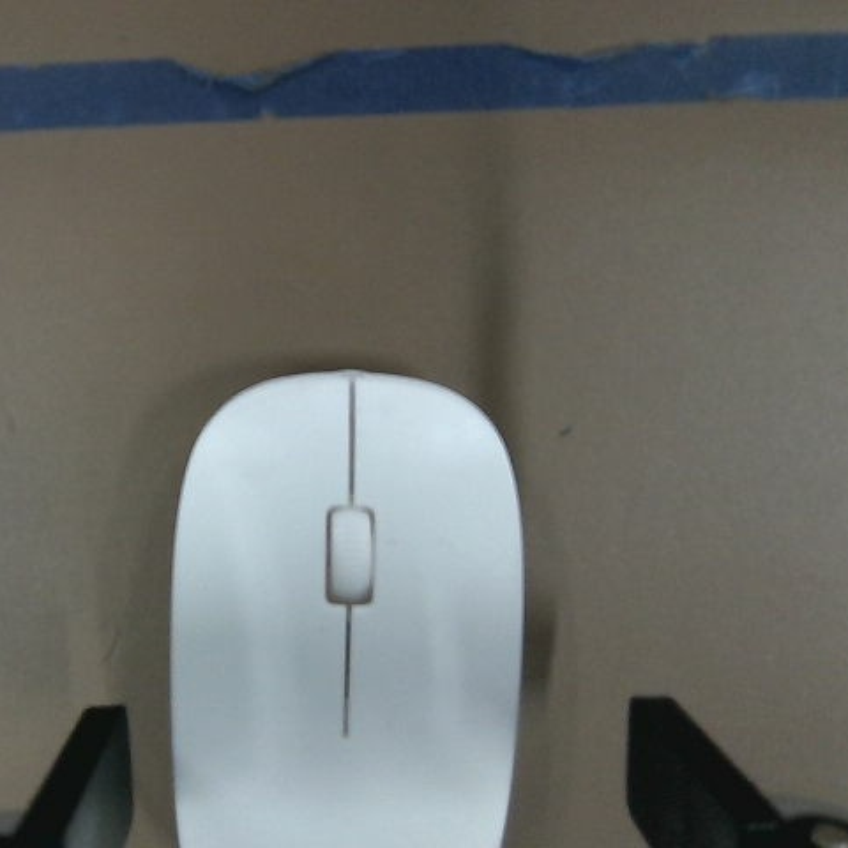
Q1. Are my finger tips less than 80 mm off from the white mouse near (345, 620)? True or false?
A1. true

